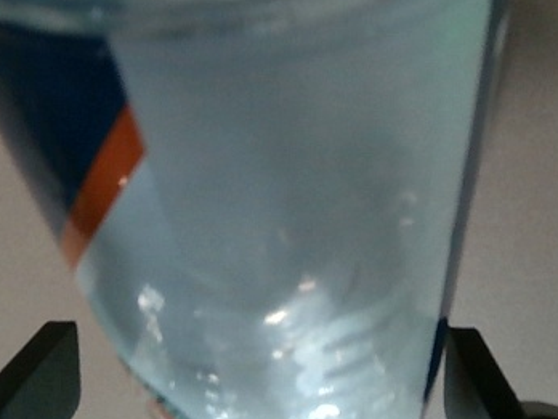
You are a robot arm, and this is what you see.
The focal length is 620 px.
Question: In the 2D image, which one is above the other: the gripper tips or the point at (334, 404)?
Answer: The gripper tips

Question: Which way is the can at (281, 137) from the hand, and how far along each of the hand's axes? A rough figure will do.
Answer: Right by 8 mm, up by 67 mm and back by 70 mm

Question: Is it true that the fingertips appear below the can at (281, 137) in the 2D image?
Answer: Yes

